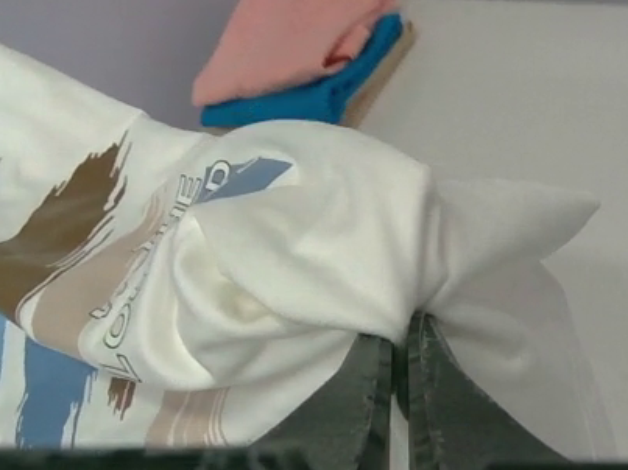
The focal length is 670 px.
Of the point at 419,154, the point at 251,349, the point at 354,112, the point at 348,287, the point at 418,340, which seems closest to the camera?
the point at 418,340

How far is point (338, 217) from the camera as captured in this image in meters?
0.15

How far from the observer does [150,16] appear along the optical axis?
3.235 ft

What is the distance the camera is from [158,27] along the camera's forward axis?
99.7 centimetres

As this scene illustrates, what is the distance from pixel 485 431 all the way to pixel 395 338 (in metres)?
0.05

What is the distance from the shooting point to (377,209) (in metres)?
0.15

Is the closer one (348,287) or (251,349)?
(348,287)

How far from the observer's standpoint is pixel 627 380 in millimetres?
512

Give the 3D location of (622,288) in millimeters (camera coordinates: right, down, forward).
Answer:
(269, 47, 557)

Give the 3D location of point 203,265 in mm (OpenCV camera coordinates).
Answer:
(-26, 7, 167)

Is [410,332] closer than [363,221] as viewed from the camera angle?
Yes

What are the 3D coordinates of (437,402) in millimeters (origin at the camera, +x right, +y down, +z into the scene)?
(17, 23, 90)

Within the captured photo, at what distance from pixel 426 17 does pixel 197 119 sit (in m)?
0.39

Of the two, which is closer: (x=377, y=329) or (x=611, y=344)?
(x=377, y=329)

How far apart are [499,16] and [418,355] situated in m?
0.82

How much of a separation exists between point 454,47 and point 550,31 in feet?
0.41

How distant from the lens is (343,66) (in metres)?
0.83

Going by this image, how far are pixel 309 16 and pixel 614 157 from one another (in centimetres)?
44.0

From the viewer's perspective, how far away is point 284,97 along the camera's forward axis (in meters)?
0.85

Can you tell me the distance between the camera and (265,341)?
16.3 cm

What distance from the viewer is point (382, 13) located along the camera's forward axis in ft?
2.90

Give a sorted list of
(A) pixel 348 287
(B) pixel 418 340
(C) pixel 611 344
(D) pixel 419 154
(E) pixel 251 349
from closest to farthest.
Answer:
(B) pixel 418 340 < (A) pixel 348 287 < (E) pixel 251 349 < (C) pixel 611 344 < (D) pixel 419 154

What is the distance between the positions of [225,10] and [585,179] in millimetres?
659
